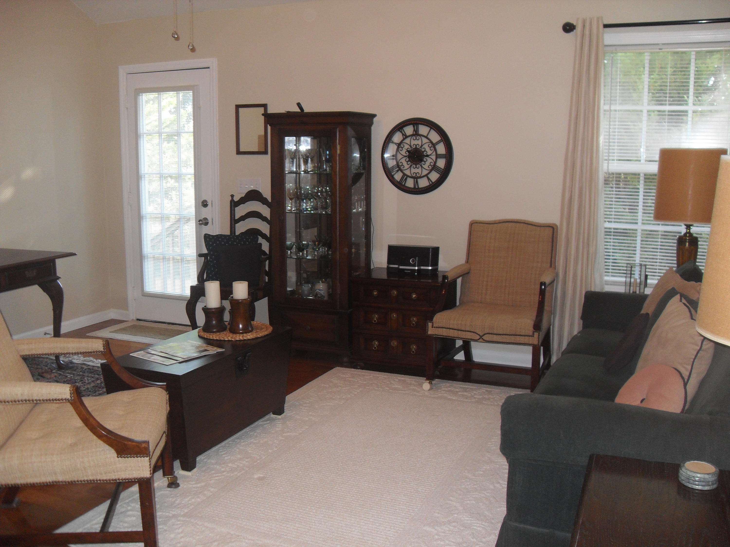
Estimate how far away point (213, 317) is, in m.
3.638
